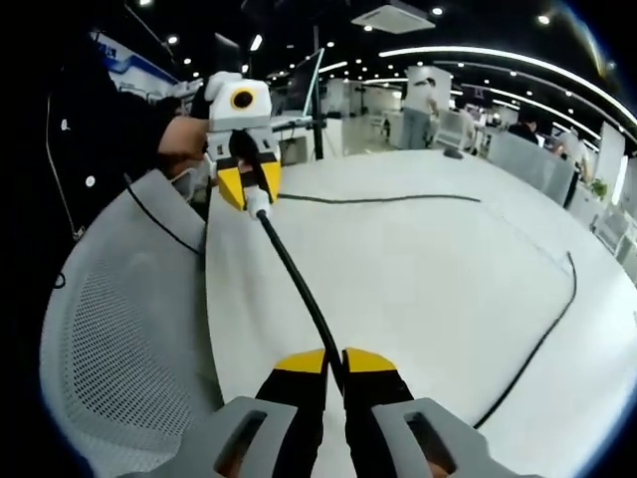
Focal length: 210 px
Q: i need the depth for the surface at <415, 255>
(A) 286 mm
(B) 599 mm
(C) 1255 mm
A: (A)
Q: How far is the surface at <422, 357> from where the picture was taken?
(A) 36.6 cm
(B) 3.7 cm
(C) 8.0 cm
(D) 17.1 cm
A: (D)
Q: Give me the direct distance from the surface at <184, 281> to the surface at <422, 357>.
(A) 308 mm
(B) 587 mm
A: (A)
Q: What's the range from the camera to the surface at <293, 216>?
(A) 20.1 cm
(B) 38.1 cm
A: (B)
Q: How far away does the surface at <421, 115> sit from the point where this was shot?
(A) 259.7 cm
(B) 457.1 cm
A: (A)
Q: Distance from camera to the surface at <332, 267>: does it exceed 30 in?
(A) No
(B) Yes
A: (A)
